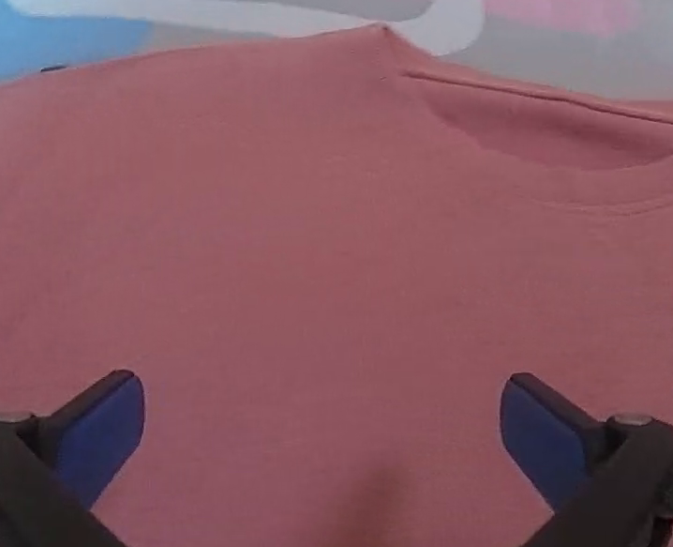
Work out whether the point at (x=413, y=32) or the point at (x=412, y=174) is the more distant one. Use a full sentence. Of the point at (x=413, y=32) and the point at (x=412, y=174), the more distant from the viewpoint is the point at (x=413, y=32).
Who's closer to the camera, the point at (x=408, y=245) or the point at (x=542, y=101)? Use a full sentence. Of the two, the point at (x=408, y=245) and the point at (x=542, y=101), the one nearest the camera is the point at (x=408, y=245).
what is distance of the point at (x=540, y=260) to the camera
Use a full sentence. Measured from the camera, the point at (x=540, y=260) is 25.3 centimeters away.
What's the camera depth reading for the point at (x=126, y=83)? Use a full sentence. The estimated depth of the point at (x=126, y=83) from the camera is 28.2 centimeters.
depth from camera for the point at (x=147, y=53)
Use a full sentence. The point at (x=147, y=53) appears at a camera distance of 29.5 centimeters.
